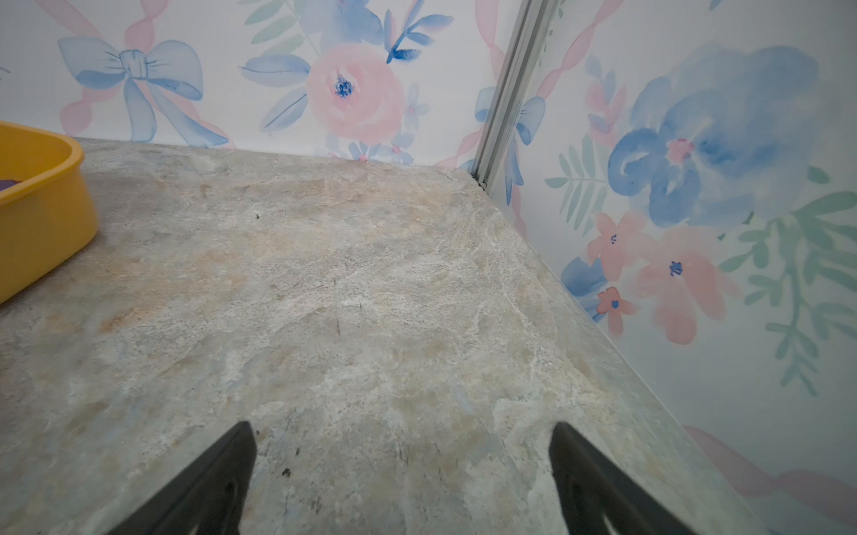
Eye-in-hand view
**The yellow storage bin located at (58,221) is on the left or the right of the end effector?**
Left!

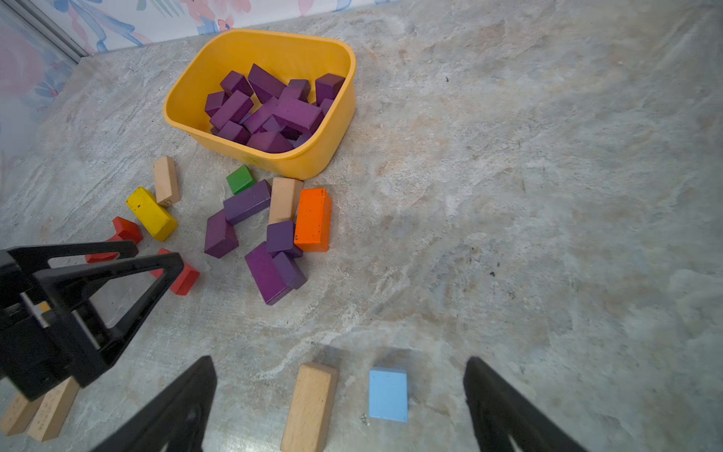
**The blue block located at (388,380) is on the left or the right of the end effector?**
Right!

